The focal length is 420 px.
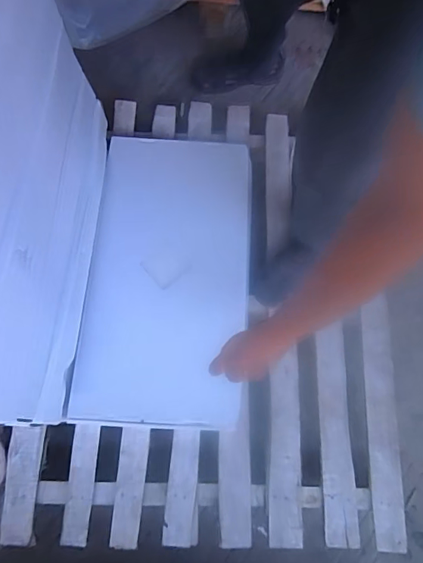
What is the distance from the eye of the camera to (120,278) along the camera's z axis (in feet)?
2.869

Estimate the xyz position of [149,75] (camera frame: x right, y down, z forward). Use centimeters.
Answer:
(-19.4, -64.3, 131.9)

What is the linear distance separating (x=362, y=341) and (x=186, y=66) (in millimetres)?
981

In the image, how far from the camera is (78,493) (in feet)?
2.624

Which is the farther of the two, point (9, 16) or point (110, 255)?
point (110, 255)

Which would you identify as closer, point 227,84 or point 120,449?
point 120,449

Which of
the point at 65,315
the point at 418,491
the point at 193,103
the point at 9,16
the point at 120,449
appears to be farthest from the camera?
the point at 193,103

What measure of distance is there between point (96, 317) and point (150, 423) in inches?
9.23

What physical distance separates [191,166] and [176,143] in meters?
0.067

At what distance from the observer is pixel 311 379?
0.885 meters

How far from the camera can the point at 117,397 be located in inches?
32.36

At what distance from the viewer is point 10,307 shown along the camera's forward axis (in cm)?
57.9

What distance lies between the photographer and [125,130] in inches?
43.20

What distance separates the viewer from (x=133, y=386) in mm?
832

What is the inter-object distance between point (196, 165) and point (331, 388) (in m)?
0.579

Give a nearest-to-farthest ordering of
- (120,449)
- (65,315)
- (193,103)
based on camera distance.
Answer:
(65,315)
(120,449)
(193,103)

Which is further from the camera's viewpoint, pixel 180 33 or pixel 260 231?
pixel 180 33

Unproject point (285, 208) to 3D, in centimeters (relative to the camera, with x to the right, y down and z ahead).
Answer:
(18.4, -18.2, 105.0)

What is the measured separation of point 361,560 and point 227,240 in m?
0.734

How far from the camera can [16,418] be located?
597 mm

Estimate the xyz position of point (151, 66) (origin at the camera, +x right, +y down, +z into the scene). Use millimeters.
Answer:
(-188, -669, 1321)

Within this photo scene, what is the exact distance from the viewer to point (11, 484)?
0.807 m

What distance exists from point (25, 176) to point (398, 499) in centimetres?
87.9
